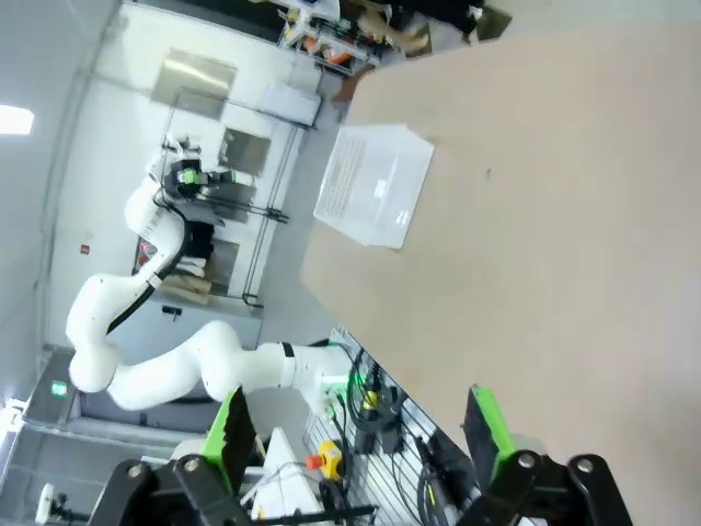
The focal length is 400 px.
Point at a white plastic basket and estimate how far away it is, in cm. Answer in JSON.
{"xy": [378, 163], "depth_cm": 79.4}
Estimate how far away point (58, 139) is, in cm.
289.2
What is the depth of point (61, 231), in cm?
321.5
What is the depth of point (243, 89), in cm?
357.0
